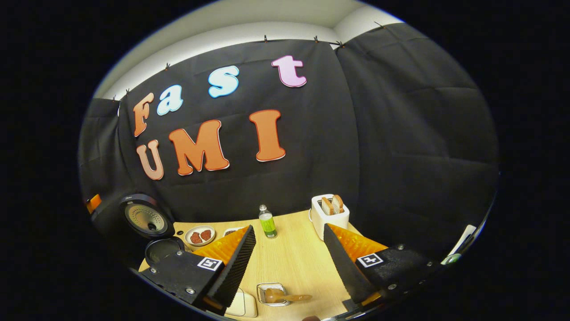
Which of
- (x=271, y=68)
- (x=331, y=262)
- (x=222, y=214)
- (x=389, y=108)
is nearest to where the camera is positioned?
(x=331, y=262)

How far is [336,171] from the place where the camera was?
2.878ft

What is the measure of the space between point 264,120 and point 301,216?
0.665 meters

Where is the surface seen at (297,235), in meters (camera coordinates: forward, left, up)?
(0.616, -0.053, -0.398)

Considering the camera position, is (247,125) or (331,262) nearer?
(331,262)

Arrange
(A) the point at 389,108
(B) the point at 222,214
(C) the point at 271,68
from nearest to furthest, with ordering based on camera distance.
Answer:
(A) the point at 389,108, (C) the point at 271,68, (B) the point at 222,214

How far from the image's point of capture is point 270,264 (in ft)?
1.433

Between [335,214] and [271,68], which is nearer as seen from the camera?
[335,214]

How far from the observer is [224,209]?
32.73 inches

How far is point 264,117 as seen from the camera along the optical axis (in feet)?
2.453

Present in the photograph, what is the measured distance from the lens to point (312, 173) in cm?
85.6

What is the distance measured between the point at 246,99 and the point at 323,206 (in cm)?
74.1

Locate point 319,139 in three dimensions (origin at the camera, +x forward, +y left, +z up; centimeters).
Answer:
(81.8, -19.7, 16.2)

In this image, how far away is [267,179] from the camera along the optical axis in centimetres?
82.6

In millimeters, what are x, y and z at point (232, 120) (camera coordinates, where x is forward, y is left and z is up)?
(722, 304, 273)

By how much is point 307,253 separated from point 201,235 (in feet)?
2.027

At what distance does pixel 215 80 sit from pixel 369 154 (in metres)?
1.108

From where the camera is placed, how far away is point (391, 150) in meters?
0.640

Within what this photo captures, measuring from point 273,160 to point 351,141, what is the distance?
1.694 ft

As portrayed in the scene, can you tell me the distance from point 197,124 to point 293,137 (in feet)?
1.915

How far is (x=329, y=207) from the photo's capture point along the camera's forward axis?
1.663ft

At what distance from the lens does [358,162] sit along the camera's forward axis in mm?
890

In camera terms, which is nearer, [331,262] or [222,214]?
[331,262]
